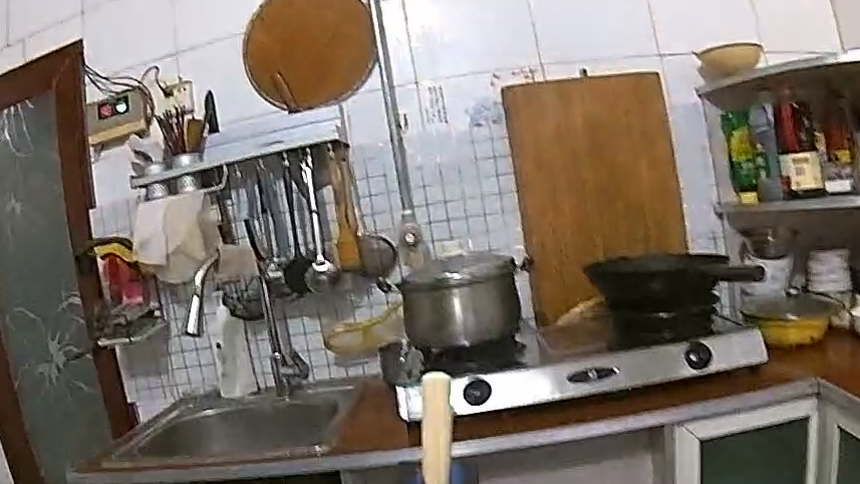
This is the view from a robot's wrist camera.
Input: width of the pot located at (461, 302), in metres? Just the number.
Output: 0.229
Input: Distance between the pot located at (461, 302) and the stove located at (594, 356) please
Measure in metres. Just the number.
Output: 0.279
